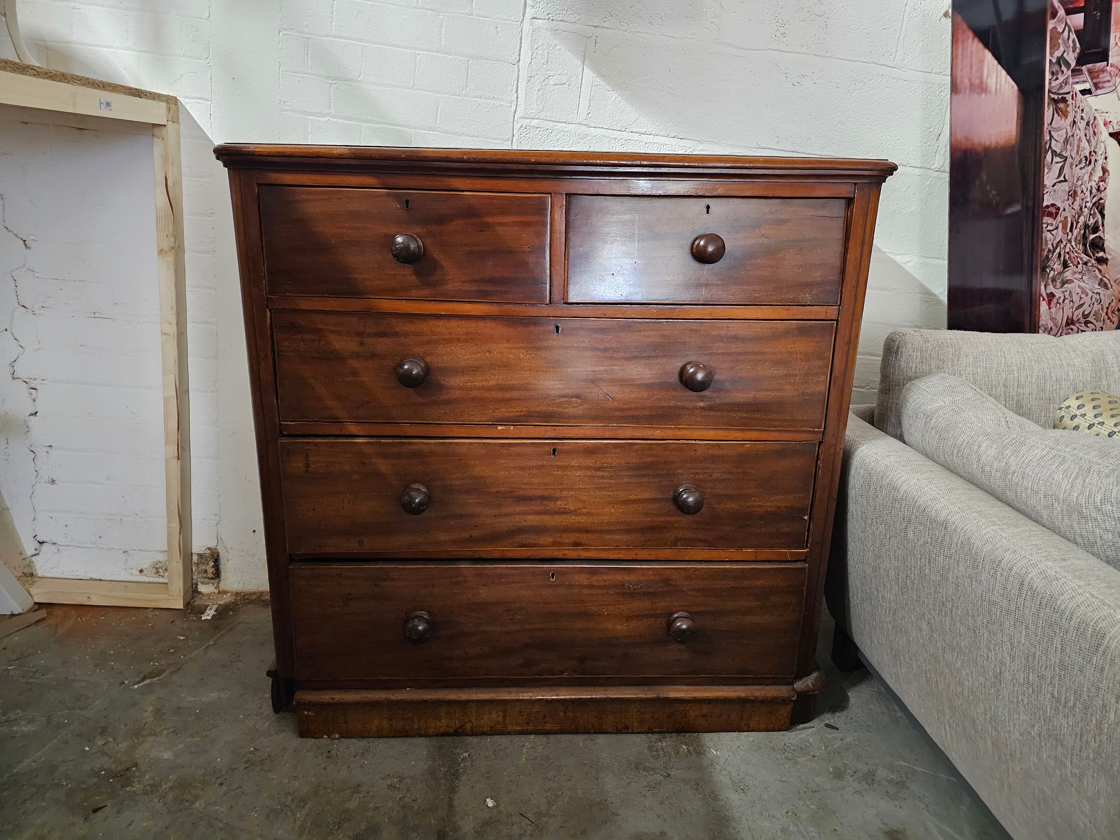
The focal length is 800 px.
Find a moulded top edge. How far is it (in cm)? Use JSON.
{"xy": [539, 160], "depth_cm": 135.8}
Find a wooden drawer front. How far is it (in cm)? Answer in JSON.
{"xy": [550, 368], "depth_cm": 146.8}
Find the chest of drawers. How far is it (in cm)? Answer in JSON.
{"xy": [547, 431], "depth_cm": 149.7}
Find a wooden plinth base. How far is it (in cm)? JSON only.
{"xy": [541, 709], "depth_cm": 163.9}
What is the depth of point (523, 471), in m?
1.513
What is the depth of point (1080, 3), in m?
1.946
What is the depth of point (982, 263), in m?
2.046
